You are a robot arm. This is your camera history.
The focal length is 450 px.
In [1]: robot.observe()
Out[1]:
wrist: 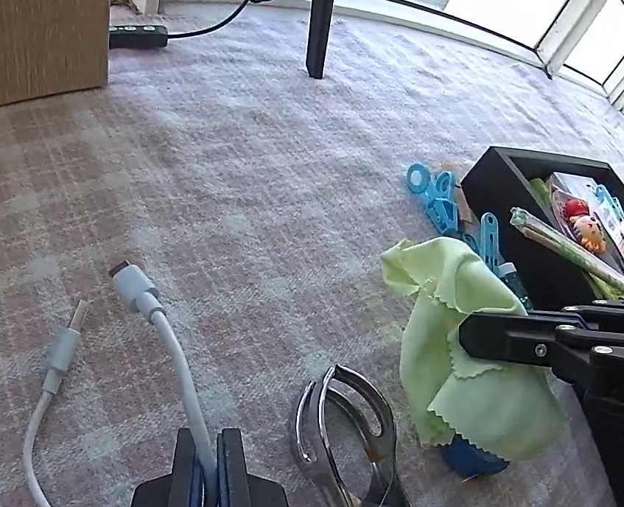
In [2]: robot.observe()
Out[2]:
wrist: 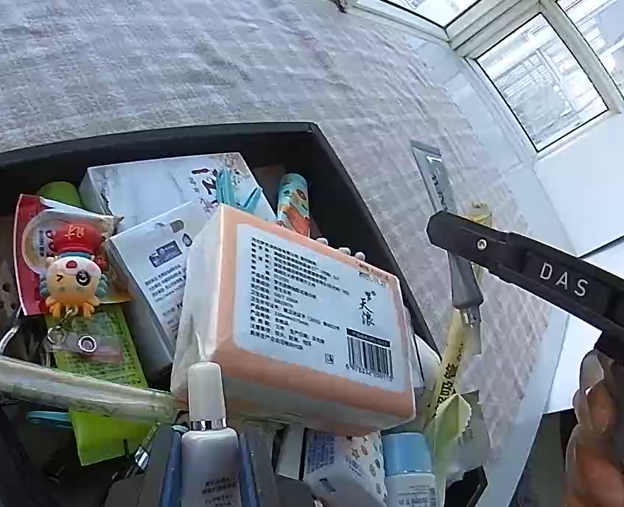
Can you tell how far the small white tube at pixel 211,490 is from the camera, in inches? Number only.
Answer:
4.1
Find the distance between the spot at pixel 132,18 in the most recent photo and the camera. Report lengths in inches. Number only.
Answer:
14.5
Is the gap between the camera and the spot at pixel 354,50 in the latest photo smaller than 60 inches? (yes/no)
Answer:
Yes.
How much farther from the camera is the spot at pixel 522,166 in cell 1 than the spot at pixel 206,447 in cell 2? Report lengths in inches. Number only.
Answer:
8.8
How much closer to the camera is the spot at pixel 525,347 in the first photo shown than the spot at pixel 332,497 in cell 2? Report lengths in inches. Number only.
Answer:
1.8
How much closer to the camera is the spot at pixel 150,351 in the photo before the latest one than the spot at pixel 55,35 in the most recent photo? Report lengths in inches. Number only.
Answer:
5.4
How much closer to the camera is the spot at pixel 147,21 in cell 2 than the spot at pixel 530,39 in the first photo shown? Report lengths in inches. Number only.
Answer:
17.3
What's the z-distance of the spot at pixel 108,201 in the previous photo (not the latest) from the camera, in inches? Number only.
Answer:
7.7
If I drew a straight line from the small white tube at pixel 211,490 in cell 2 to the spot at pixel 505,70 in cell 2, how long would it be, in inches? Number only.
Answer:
60.0
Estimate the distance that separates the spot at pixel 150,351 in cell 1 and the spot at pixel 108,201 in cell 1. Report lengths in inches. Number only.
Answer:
3.1
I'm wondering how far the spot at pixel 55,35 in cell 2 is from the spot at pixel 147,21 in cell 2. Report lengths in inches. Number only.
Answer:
4.1
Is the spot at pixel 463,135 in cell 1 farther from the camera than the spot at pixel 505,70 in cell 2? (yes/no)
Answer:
No.
